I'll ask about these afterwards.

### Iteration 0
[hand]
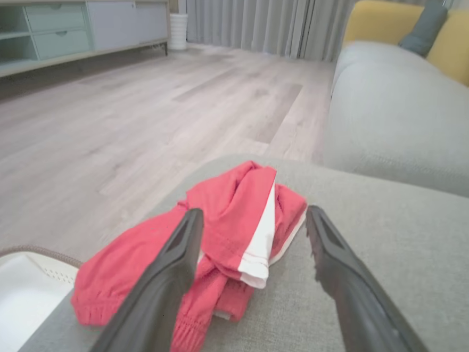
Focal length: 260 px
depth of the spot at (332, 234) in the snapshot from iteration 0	8.7 cm

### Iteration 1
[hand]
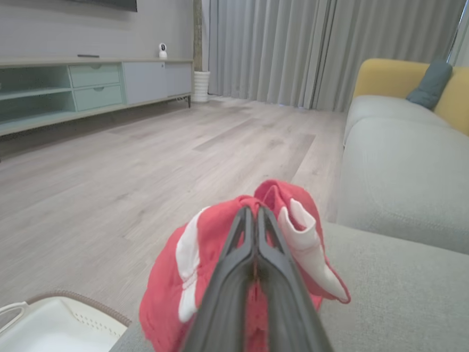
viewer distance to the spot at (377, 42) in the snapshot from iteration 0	226.2 cm
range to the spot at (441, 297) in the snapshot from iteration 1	27.1 cm
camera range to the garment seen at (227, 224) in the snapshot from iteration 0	18.8 cm
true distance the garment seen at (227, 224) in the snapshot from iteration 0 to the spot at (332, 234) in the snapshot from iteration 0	11.0 cm
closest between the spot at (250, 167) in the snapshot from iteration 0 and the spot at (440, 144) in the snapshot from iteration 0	the spot at (250, 167) in the snapshot from iteration 0
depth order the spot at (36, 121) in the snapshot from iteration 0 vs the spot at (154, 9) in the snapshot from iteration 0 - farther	the spot at (154, 9) in the snapshot from iteration 0
